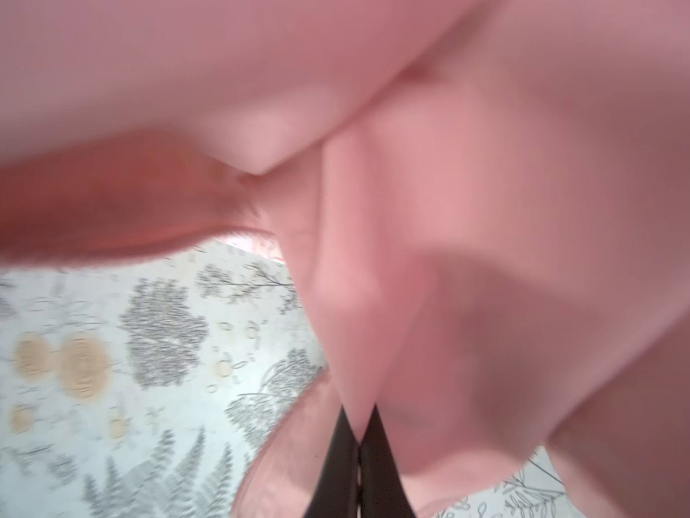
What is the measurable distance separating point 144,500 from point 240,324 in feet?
0.38

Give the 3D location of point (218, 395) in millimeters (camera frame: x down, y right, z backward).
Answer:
(74, -73, -174)

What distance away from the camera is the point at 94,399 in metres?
0.19

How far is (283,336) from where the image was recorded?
167mm

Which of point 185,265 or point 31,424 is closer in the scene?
point 185,265

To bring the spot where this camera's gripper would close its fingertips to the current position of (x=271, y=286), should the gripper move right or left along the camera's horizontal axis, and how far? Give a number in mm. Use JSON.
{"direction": "left", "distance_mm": 46}

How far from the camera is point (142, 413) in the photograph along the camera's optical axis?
0.18 meters

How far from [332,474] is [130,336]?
17.8 centimetres

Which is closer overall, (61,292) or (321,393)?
(321,393)

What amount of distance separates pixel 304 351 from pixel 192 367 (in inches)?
2.77

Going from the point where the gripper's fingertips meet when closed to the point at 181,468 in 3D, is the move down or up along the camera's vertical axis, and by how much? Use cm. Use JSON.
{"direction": "down", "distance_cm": 6.7}

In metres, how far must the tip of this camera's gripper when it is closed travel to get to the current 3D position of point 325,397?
0.07

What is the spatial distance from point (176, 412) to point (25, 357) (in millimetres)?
116

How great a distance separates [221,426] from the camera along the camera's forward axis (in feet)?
0.57

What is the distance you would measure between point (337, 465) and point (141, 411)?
174mm

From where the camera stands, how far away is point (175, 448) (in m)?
0.18

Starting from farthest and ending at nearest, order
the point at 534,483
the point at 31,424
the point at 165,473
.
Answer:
the point at 31,424 > the point at 165,473 > the point at 534,483

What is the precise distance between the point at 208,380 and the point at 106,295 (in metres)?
0.09

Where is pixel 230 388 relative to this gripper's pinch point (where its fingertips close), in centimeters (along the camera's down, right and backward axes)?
(2.1, -7.0, -7.8)

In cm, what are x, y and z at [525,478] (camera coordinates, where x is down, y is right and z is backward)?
(9.9, 8.8, -13.8)

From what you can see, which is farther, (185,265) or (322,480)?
(185,265)

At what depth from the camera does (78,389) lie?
0.20m

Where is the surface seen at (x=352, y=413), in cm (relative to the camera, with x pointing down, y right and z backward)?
(4.2, 0.3, -8.5)

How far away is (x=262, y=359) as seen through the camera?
0.17 m

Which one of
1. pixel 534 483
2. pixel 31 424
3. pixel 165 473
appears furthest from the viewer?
pixel 31 424

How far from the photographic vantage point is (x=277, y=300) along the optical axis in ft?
0.55

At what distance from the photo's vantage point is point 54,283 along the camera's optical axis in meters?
0.20
